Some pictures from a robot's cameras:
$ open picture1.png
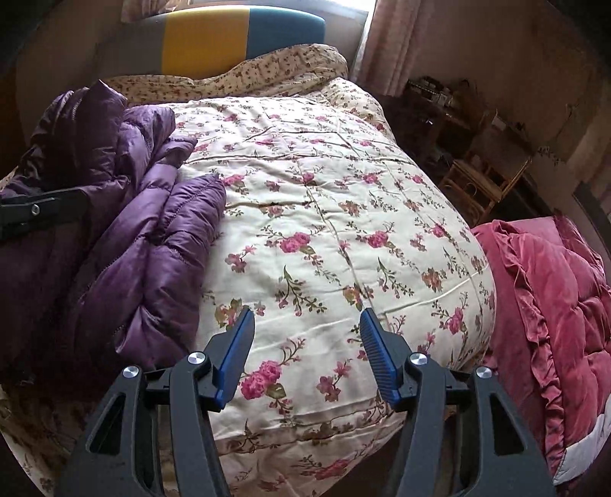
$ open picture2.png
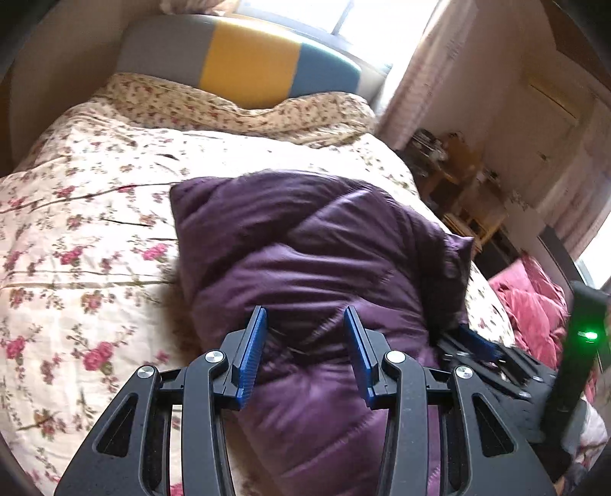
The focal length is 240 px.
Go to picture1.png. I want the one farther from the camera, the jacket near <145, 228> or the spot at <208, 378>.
the jacket near <145, 228>

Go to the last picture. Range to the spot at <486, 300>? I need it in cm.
40.8 centimetres

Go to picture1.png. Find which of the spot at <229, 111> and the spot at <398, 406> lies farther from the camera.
the spot at <229, 111>

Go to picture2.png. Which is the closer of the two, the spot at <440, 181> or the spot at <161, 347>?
the spot at <161, 347>

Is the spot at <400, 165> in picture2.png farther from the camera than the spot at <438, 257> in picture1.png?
yes

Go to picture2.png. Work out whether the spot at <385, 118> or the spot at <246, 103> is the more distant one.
the spot at <385, 118>

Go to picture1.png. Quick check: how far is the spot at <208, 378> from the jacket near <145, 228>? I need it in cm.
10.8 centimetres

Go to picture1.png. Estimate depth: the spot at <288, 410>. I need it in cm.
13.7 centimetres

